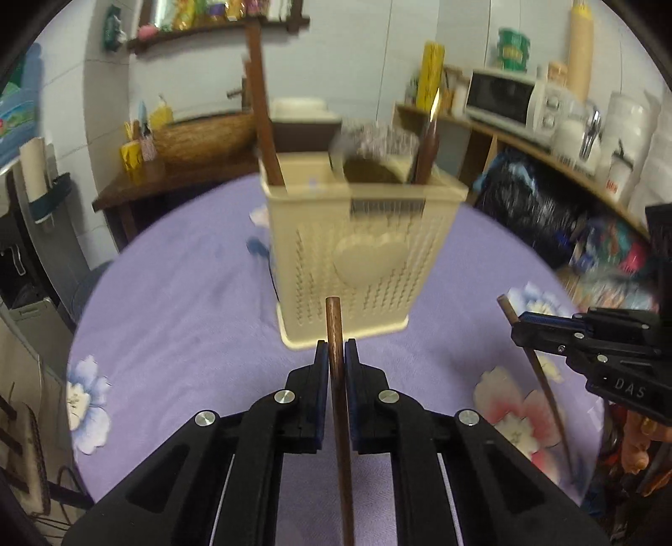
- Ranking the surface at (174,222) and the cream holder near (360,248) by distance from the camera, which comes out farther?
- It's the surface at (174,222).
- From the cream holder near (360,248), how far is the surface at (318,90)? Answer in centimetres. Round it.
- Somewhere around 113 cm.
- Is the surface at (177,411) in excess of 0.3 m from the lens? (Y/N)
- N.
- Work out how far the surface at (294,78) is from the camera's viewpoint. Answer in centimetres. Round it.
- Close to 85 cm.
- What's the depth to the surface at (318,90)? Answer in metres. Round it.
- About 0.92 m from the camera.
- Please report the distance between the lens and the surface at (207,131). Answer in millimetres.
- The camera is 560 mm from the surface at (207,131).
